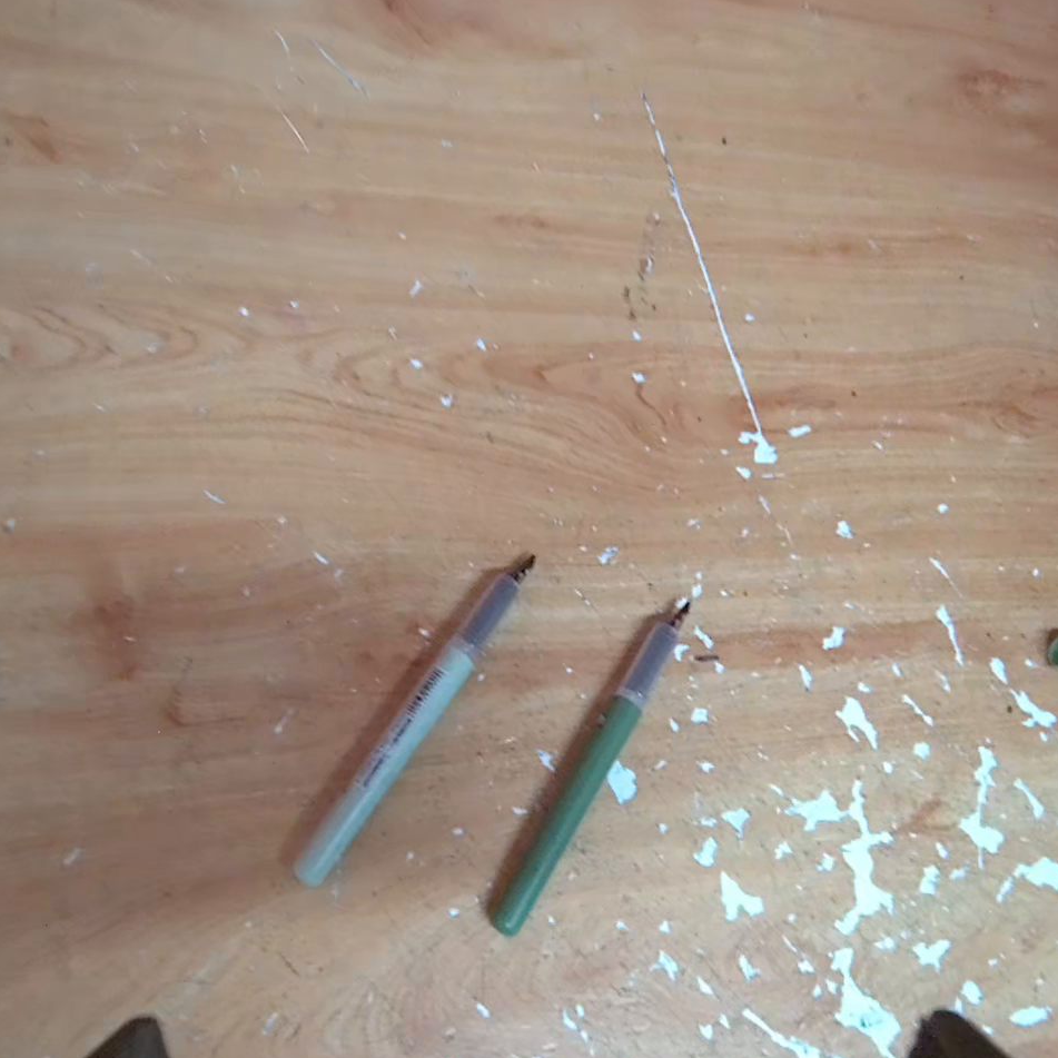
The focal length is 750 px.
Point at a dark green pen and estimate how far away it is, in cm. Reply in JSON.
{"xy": [642, 674], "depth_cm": 25.9}
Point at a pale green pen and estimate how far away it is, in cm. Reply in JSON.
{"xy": [450, 670], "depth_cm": 24.2}
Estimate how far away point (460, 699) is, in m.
0.251
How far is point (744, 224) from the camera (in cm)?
33.8
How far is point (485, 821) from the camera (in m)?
0.242
